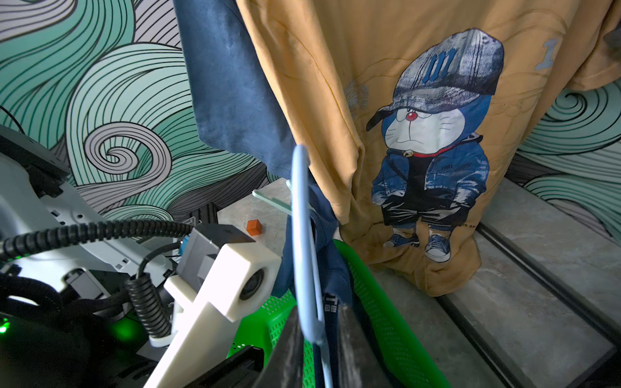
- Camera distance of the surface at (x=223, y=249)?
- 11.0 centimetres
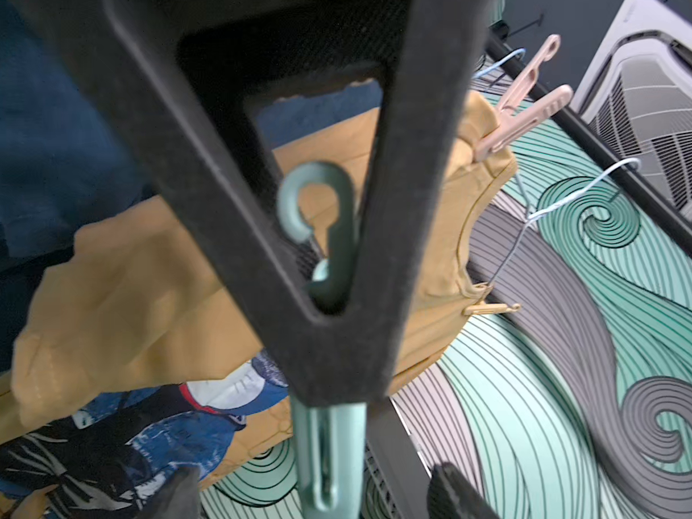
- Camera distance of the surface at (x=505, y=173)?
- 27.6 centimetres
